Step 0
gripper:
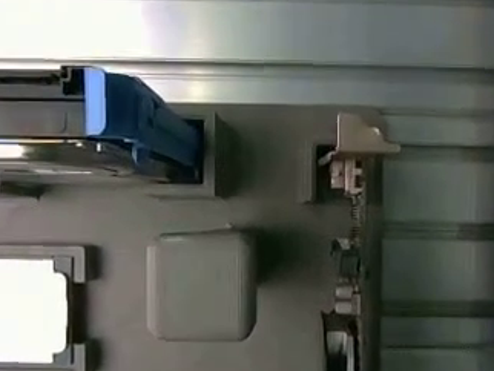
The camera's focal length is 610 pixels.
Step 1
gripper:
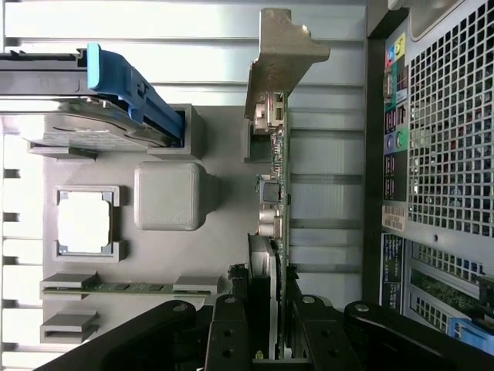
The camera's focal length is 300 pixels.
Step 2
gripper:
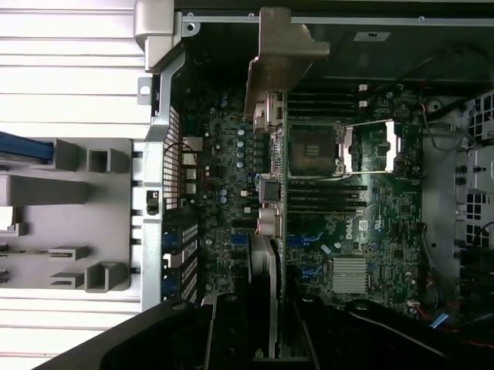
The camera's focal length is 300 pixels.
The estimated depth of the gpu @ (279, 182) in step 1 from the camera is fourteen centimetres.
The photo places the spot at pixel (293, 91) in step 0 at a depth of thirty-one centimetres.
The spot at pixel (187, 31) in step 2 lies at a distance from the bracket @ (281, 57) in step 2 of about seventeen centimetres.
